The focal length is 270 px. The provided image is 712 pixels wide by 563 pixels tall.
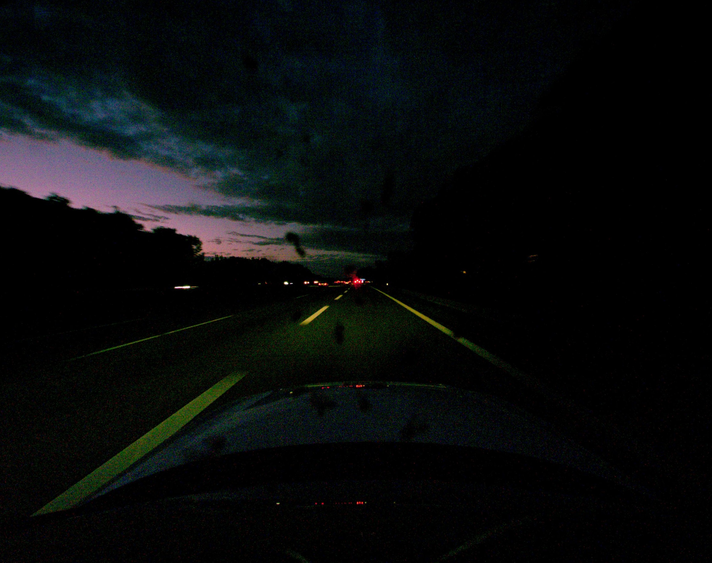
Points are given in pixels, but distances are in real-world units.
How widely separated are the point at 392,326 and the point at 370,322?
1.14 metres

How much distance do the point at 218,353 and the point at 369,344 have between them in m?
3.30

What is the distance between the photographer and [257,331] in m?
8.20

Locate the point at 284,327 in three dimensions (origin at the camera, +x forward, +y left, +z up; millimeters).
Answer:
(8881, 2545, -1567)

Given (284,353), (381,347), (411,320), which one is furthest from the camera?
(411,320)

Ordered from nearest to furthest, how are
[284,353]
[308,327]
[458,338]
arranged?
[284,353] → [458,338] → [308,327]

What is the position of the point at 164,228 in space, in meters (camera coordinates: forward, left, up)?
(62.13, 45.82, 11.84)

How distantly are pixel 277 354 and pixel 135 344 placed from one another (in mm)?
4030

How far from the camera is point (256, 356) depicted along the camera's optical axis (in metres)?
5.48

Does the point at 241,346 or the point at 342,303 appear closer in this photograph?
the point at 241,346

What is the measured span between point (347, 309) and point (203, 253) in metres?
76.3

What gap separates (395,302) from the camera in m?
17.6

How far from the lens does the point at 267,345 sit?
20.8 feet

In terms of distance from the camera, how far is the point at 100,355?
5709 mm

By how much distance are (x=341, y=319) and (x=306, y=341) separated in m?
3.76

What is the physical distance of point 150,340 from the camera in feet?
23.0

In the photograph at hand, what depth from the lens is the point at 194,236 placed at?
72832 mm

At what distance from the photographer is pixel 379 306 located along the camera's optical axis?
15.6 m

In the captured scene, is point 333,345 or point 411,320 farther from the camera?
point 411,320

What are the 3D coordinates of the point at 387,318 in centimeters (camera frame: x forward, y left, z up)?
(1041, -104, -150)

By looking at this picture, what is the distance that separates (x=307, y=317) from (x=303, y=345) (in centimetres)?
468

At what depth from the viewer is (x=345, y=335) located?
7.40 meters

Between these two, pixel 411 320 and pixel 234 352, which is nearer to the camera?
pixel 234 352
